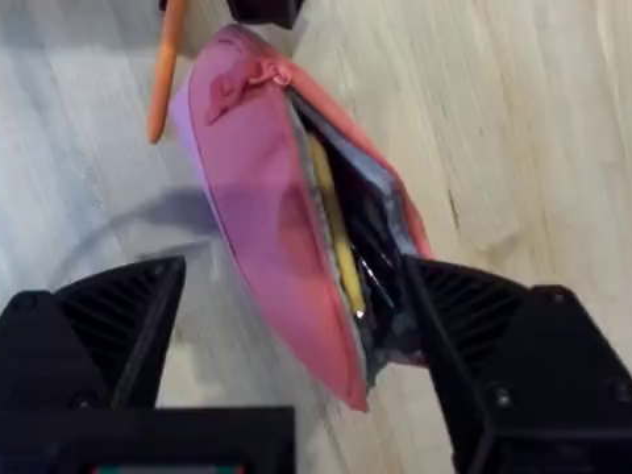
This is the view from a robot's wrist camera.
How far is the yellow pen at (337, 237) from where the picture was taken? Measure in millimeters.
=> It's 258 mm away.
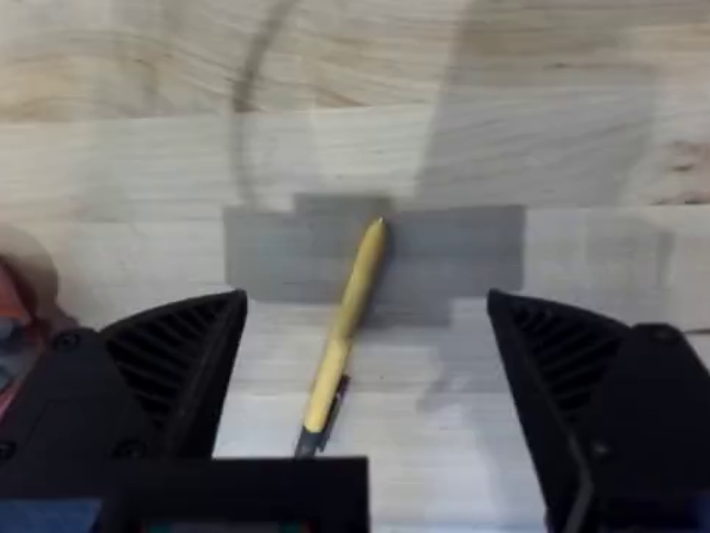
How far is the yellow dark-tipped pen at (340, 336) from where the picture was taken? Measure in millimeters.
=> It's 250 mm away.
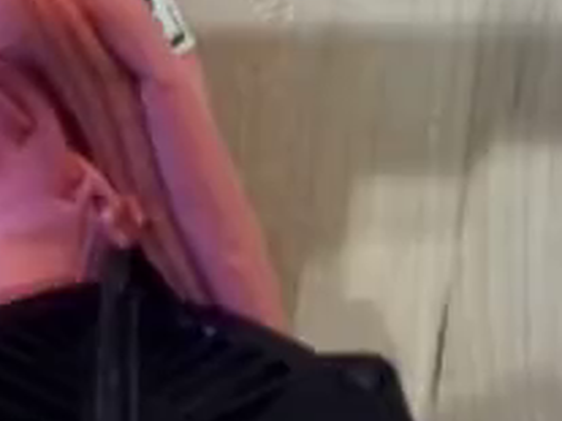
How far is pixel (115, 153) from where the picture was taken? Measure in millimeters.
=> It's 181 mm away.
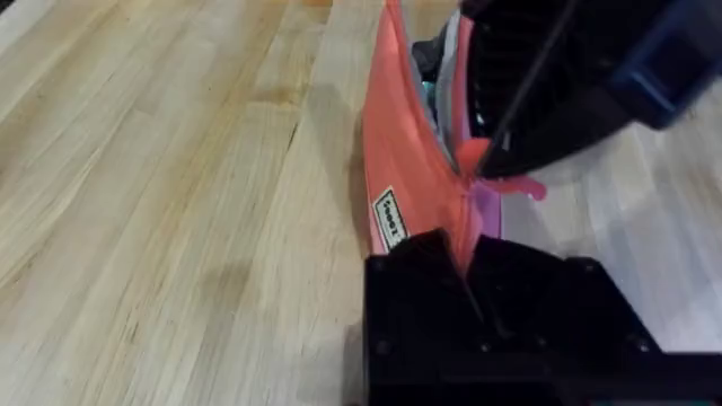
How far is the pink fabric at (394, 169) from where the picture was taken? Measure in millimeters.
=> It's 221 mm away.
